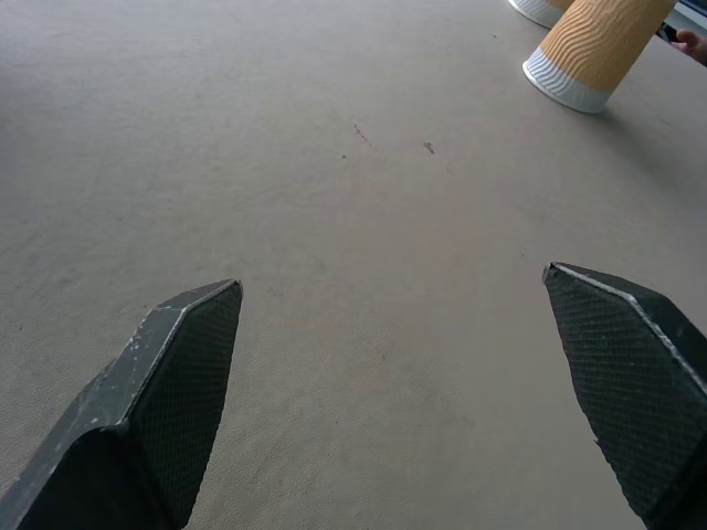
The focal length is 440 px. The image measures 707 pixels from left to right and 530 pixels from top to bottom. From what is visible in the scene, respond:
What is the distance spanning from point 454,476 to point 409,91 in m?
0.206

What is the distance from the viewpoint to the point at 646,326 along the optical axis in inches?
2.63

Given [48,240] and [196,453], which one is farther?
[48,240]

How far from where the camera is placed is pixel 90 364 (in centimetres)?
10.7

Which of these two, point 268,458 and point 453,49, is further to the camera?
point 453,49

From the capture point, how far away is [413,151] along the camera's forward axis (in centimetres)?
21.4

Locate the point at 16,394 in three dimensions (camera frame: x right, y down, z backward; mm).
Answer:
(-78, 29, -98)

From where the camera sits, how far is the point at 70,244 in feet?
0.412

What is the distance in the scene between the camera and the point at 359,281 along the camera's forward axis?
0.152 metres

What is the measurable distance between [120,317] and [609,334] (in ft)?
0.381

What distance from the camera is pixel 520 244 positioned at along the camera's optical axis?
196mm

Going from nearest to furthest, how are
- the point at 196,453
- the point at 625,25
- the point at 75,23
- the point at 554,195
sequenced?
the point at 196,453 < the point at 75,23 < the point at 554,195 < the point at 625,25

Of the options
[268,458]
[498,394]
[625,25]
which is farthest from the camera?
[625,25]

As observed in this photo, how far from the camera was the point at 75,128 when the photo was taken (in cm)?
15.1

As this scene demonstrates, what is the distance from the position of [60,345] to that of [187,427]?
0.198 ft

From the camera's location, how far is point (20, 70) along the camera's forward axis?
0.519 feet

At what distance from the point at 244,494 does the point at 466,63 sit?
0.302 m

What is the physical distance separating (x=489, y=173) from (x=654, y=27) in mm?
181

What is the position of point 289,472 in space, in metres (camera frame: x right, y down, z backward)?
(-0.016, 0.051, -0.108)

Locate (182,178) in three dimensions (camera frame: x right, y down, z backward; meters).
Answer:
(-0.062, -0.032, -0.154)

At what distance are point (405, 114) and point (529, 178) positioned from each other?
2.97 inches

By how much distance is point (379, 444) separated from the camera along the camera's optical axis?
0.120 m

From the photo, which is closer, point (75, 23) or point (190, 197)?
point (190, 197)
